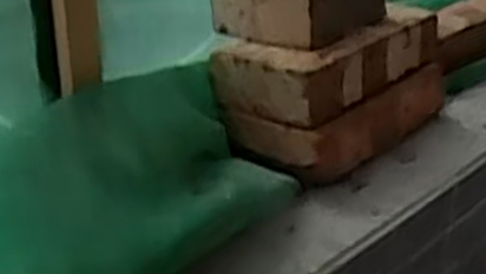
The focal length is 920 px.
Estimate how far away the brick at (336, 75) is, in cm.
82.2
